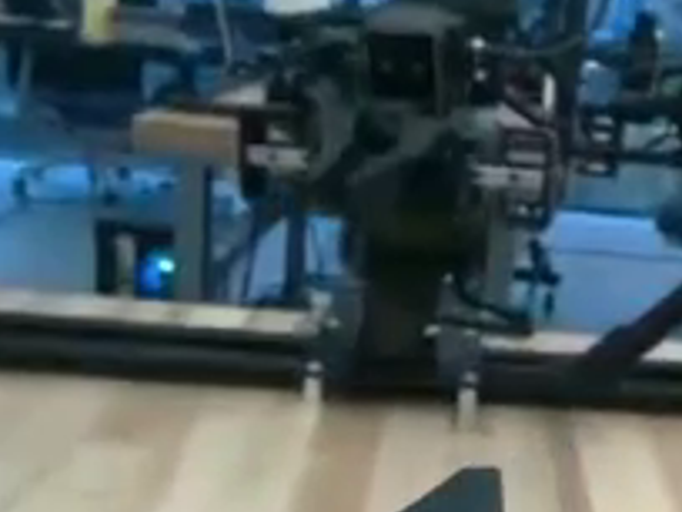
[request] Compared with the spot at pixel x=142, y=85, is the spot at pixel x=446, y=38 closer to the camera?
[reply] Yes
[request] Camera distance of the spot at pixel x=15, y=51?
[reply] That's 4.26 m.
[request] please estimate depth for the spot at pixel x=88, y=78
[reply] About 4.07 m from the camera.
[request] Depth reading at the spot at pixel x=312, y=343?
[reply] It's roughly 0.84 m from the lens.
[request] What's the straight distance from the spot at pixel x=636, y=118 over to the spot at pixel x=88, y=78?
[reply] I get 2.34 m.
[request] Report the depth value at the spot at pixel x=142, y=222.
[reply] Somewhere near 2.98 m.
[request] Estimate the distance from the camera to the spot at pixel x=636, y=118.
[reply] It's roughly 2.26 m from the lens.
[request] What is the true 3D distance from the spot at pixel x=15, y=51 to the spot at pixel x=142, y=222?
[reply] I get 1.56 m.
